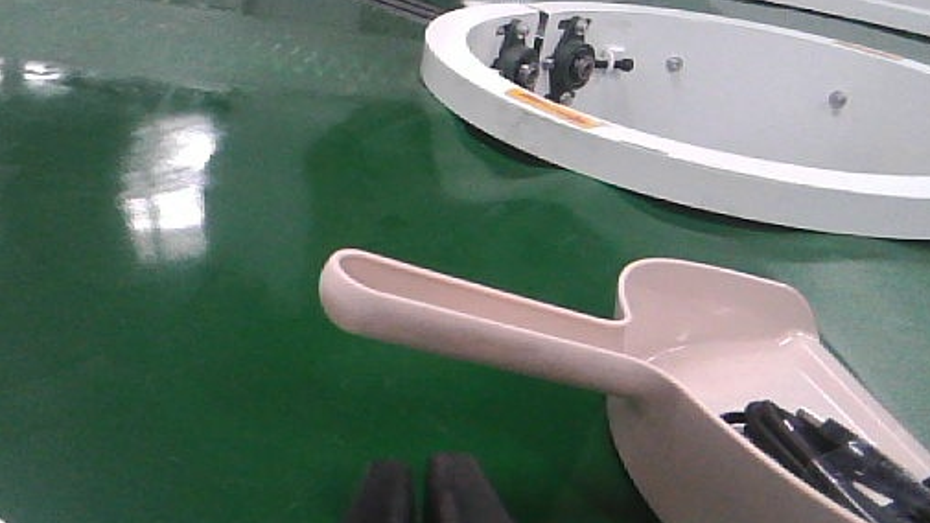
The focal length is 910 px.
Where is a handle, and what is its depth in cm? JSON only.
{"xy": [385, 299], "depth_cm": 27.7}
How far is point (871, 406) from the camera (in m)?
0.440
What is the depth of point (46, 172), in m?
0.545
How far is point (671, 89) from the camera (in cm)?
114.9
